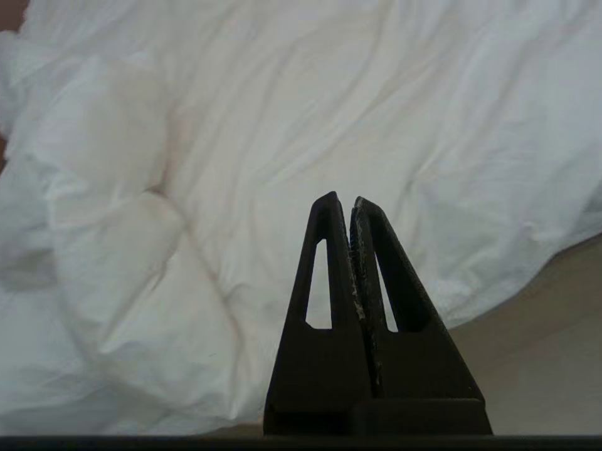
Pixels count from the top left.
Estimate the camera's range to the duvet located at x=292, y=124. 0.534 m
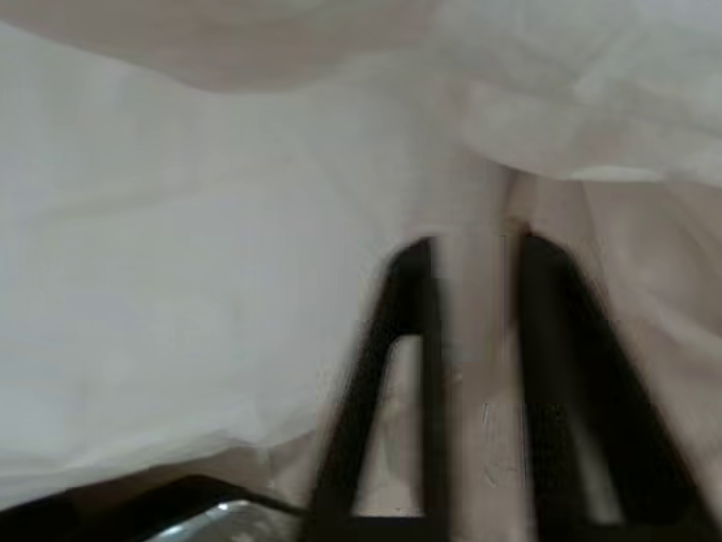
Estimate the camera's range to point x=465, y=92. 0.177 m
